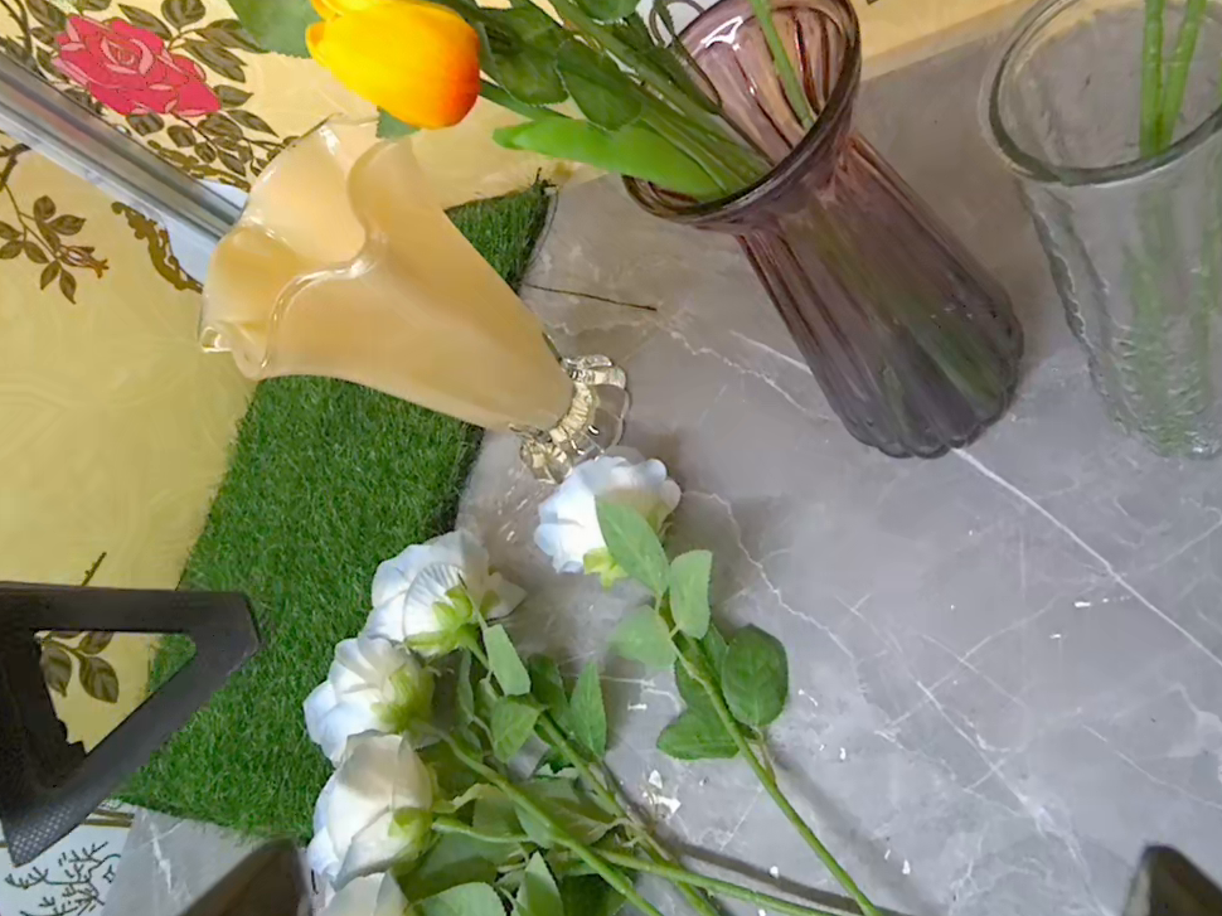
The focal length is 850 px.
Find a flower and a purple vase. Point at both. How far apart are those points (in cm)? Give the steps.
Flower: pixel (401, 49), depth ≈ 22.2 cm
Purple vase: pixel (896, 318), depth ≈ 35.1 cm
Difference across the image ≈ 16.8 cm
Depth difference = 35.1 − 22.2 = 12.9 cm
Total distance = √(difference across the image² + depth difference²) = √(16.8² + 12.9²) = 21.2 cm
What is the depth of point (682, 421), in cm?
54.1
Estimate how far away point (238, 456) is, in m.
0.810
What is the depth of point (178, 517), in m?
0.801
